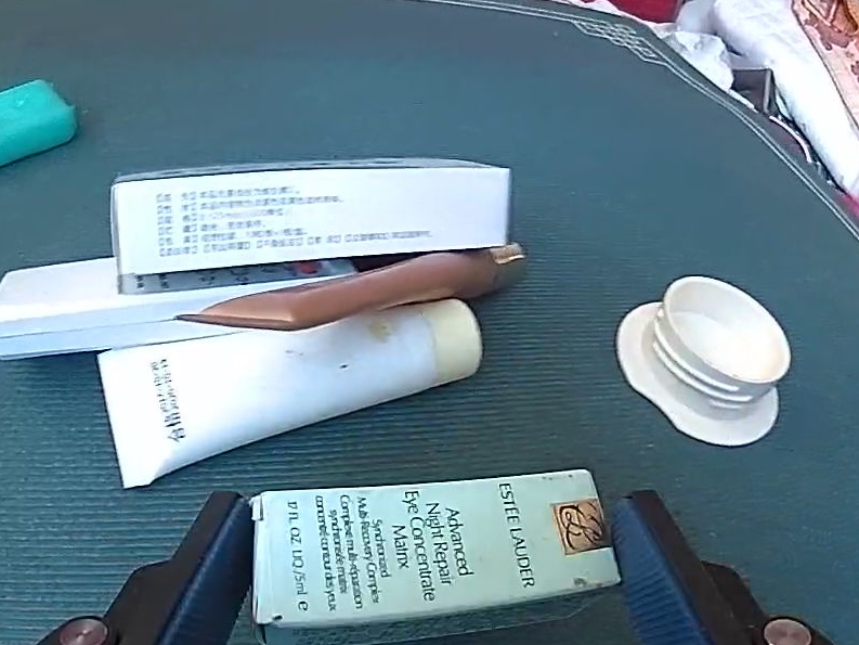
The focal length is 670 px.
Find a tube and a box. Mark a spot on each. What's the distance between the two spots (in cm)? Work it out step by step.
Tube: at (183, 401), depth ≈ 15.6 cm
Box: at (232, 215), depth ≈ 16.2 cm
Offset in the image plane ≈ 4.8 cm
Depth offset = 16.2 - 15.6 = 0.6 cm
Distance = √(offset in the image plane² + depth offset²) = √(4.8² + 0.6²) = 4.8 cm
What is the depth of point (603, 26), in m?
0.544
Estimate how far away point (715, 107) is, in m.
0.456
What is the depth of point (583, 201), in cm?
29.5
